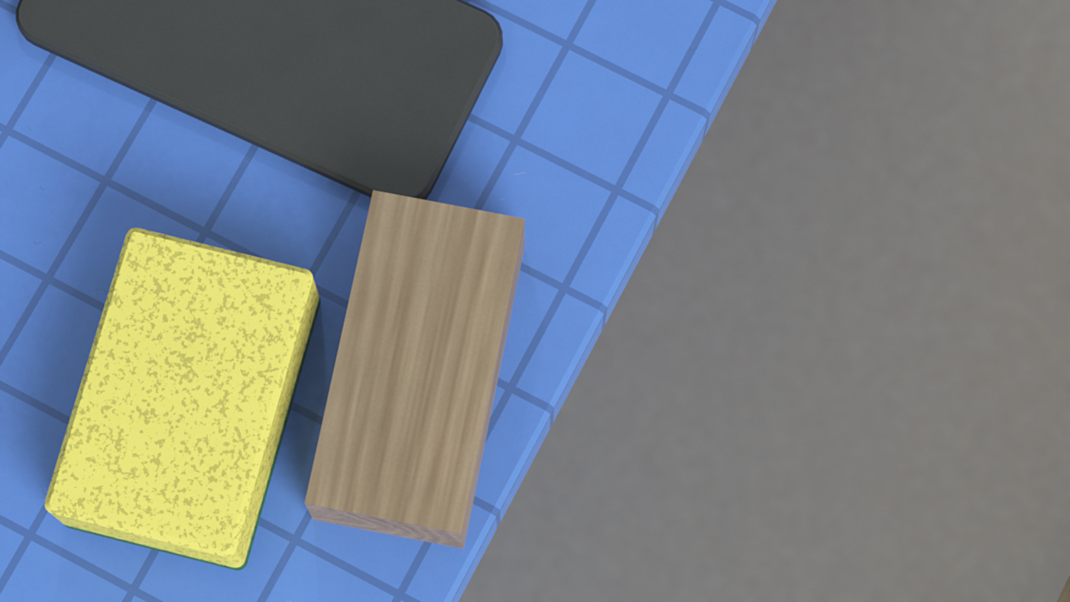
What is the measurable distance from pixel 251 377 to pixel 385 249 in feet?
0.198

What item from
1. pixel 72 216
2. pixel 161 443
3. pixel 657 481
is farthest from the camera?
pixel 657 481

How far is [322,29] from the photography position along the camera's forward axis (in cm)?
82.6

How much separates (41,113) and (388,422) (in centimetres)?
17.2

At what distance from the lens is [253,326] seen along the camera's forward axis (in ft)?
2.534

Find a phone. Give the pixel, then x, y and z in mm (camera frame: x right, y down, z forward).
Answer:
(296, 73), at (-82, -78, 822)

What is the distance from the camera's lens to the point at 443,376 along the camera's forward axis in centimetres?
77.0

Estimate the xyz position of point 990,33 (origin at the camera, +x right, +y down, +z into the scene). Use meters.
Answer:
(0.343, -0.202, 1.803)

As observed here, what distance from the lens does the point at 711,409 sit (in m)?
1.731

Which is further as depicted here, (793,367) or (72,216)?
(793,367)

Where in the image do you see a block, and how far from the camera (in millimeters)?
(416, 370), 770 millimeters

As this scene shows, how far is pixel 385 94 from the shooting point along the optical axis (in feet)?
2.691

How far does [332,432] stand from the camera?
2.511 ft

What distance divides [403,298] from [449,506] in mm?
70

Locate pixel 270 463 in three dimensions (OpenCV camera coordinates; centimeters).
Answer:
(-8.7, 5.3, 78.6)

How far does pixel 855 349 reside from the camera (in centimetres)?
174.2

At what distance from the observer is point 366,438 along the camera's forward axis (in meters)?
0.765

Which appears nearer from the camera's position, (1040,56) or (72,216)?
(72,216)

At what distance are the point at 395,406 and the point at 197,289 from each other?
75 mm
